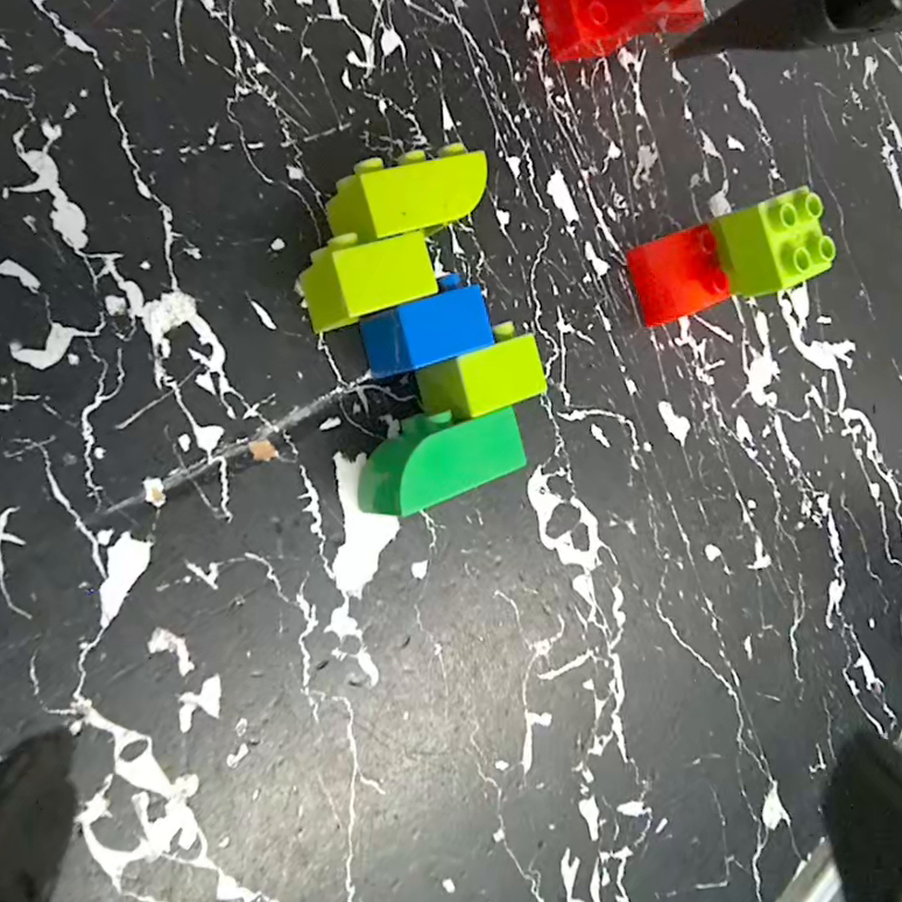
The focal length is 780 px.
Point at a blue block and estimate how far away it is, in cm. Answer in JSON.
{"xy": [431, 330], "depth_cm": 23.9}
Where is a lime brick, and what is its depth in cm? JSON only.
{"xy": [774, 252], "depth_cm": 28.4}
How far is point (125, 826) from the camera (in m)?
0.210
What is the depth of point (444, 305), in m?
0.242
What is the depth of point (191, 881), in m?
0.216
